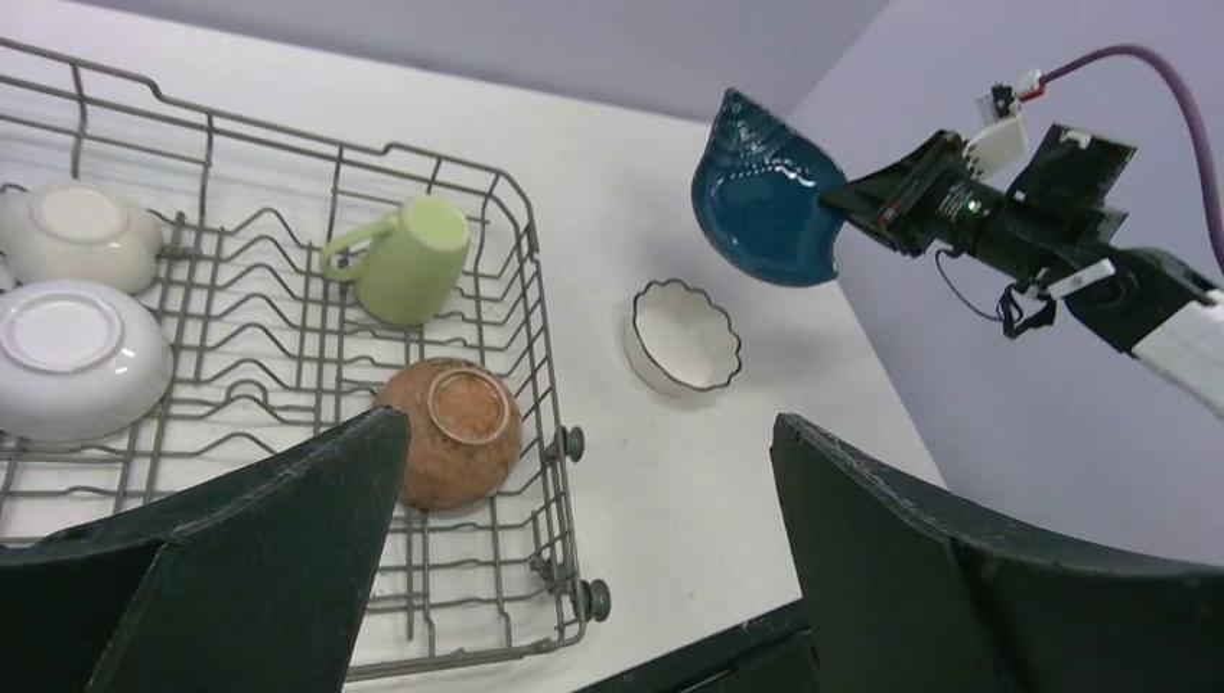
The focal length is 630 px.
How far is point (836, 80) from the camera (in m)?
0.99
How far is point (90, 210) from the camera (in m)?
0.44
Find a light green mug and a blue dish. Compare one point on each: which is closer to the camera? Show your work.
Light green mug: pixel (406, 273), depth ≈ 51.5 cm
Blue dish: pixel (762, 176), depth ≈ 59.9 cm
Compare the depths: 51.5 < 59.9
Closer to the camera: light green mug
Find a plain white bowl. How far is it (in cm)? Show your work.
Position in the image: (87, 360)
Edges: (86, 282), (86, 439)
Span in pixels = 439 - 282 = 157 px
Physical span ≈ 10.4 cm
Depth = focal length * physical span / span in pixels = 630 * 10.4 / 157 = 41.7 cm
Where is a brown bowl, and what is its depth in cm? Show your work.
Position in the image: (456, 403)
Edges: (432, 358), (474, 500)
Span in pixels = sqrt((474 - 432)^2 + (500 - 358)^2) = 148 px
Physical span ≈ 11.7 cm
Depth = focal length * physical span / span in pixels = 630 * 11.7 / 148 = 49.8 cm
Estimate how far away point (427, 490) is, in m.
0.47
